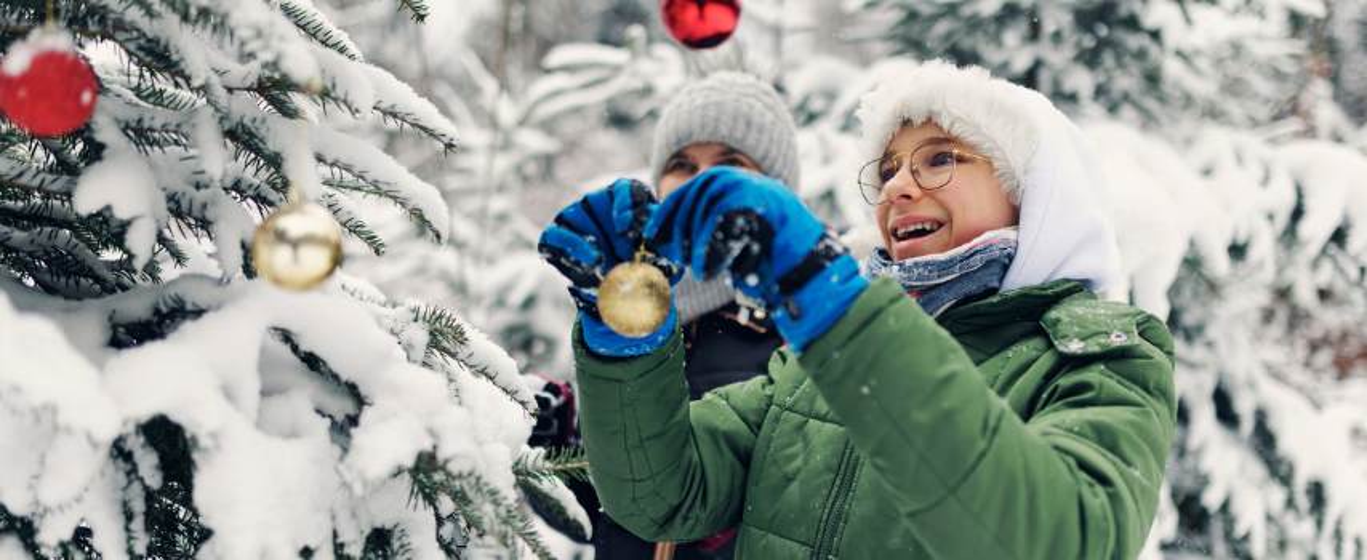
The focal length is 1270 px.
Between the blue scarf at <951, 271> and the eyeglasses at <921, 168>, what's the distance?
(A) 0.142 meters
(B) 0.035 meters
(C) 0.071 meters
A

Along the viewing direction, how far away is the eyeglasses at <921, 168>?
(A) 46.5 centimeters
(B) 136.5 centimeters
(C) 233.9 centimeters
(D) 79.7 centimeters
B

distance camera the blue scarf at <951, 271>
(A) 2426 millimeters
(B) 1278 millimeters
B

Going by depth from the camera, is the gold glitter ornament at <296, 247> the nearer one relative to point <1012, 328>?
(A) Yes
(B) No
A

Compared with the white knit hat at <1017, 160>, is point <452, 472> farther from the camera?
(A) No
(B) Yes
A

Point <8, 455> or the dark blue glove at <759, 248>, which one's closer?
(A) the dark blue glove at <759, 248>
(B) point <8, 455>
B

